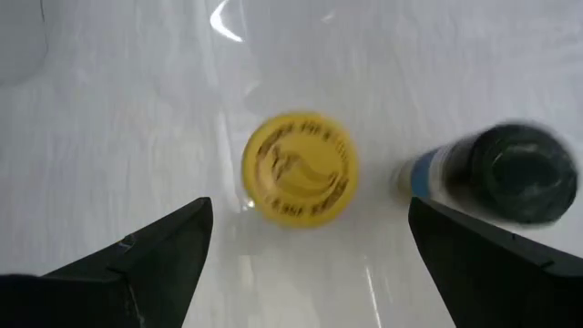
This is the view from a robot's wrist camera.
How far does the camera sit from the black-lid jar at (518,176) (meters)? 0.120 m.
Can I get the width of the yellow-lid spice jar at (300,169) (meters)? 0.047 m.
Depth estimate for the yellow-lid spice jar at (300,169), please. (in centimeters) 11.7 cm.
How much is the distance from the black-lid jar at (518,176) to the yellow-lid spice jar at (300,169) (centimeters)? 9.0 cm.
